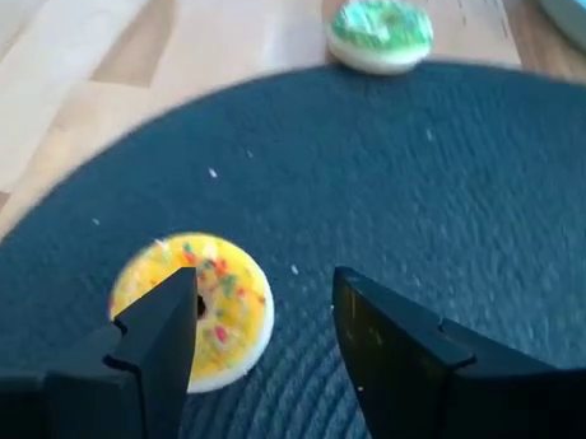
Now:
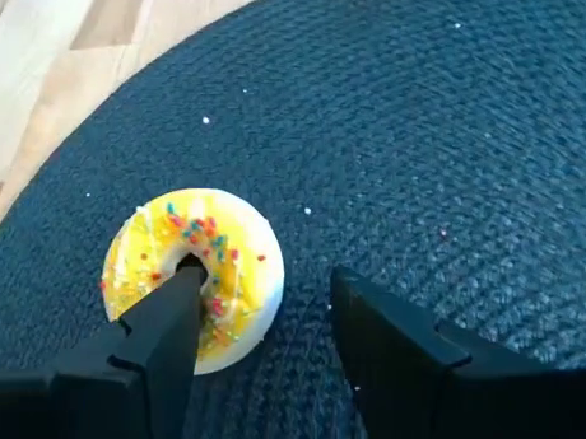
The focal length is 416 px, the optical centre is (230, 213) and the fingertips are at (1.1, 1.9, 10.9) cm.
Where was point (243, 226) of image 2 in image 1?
[249, 271]
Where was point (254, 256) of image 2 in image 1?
[256, 297]
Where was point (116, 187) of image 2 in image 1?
[123, 219]
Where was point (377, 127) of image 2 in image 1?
[359, 208]
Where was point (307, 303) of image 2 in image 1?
[287, 350]
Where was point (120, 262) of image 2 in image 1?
[133, 283]
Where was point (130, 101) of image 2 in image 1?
[144, 142]
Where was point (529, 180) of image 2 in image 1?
[471, 273]
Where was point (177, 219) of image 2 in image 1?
[192, 256]
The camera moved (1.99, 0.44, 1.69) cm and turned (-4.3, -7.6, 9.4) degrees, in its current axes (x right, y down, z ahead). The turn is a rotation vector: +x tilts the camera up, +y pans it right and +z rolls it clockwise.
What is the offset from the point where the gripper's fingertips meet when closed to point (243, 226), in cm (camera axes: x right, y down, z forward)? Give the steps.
Match in image 1: (249, 271)
Lens distortion: small
With the camera's turn undone = (249, 271) rotated by (4.3, 7.6, -9.4) degrees = (311, 232)
Shift in x = 311 − 243 = 68 px
Pixels from centre = 311 − 230 = 81 px
Depth = (focal length × move right − pixels from centre × move ahead) / shift = (416 × 1.99 − 81 × 1.69) / 68 = (827.84 − 136.89) / 68 = 690.95 / 68 = 10.2 cm
Right of the camera = (x − centre x) × depth / focal length = (243 − 230) × 10.2 / 416 = 0.3 cm
Down from the camera = (y − centre y) × depth / focal length = (226 − 213) × 10.2 / 416 = 0.3 cm
From the fingertips = (right, down, depth) − fingertips = (0.3, 0.3, 10.2) − (1.1, 1.9, 10.9) = (-0.8, -1.6, -0.7) cm
Between the fingers? maybe
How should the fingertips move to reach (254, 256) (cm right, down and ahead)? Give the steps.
Match in image 1: (256, 297)
Lens distortion: small
With the camera's turn undone = (256, 297) rotated by (4.3, 7.6, -9.4) degrees = (322, 256)
Shift in x = 322 − 254 = 68 px
Pixels from centre = 322 − 230 = 92 px
Depth = (focal length × move right − pixels from centre × move ahead) / shift = (416 × 1.99 − 92 × 1.69) / 68 = (827.84 − 155.48) / 68 = 672.36 / 68 = 9.9 cm
Right of the camera = (x − centre x) × depth / focal length = (254 − 230) × 9.9 / 416 = 0.6 cm
Down from the camera = (y − centre y) × depth / focal length = (256 − 213) × 9.9 / 416 = 1.0 cm
From the fingertips = (right, down, depth) − fingertips = (0.6, 1.0, 9.9) − (1.1, 1.9, 10.9) = (-0.5, -0.9, -1.0) cm
Between the fingers? maybe
